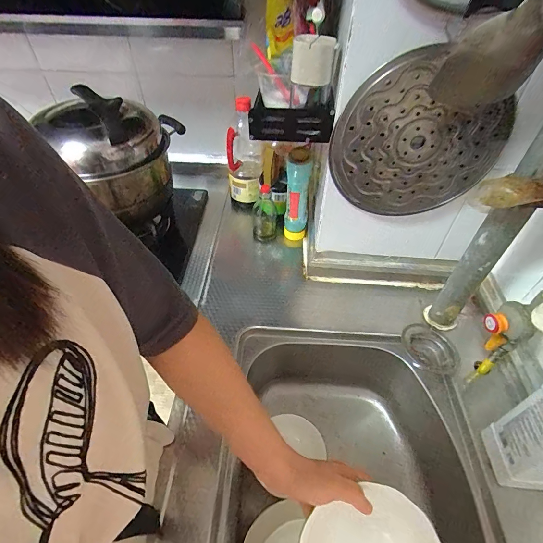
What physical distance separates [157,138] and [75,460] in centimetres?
61.3

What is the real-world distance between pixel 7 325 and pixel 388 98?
1.672ft

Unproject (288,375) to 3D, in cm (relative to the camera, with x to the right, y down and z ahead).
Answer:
(3.9, 23.9, 76.2)

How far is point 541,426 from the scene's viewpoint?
1.316ft

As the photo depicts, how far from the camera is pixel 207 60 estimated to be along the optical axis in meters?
0.787

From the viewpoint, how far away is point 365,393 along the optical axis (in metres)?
0.732

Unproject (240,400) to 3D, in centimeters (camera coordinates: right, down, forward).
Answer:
(-3.5, 15.0, 38.3)

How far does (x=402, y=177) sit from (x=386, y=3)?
243 millimetres

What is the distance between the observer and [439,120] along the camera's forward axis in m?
0.492

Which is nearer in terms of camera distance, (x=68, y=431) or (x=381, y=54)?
(x=68, y=431)

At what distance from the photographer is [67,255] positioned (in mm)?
249

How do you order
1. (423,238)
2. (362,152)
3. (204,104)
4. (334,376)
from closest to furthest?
(362,152), (423,238), (334,376), (204,104)

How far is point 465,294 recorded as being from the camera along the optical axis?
23.54 inches

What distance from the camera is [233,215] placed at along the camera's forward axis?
95.4 centimetres

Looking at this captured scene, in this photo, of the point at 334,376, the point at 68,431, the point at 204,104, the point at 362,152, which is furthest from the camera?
the point at 204,104

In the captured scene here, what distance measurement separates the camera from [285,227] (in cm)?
82.6

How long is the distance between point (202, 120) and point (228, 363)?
0.661m

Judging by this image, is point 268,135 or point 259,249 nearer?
point 268,135

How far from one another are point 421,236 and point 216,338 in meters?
0.480

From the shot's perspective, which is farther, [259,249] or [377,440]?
[259,249]

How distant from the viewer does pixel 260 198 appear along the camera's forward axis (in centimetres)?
75.8

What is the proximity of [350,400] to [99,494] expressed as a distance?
0.556 m

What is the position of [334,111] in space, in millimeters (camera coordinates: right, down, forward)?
(99, -253, 522)
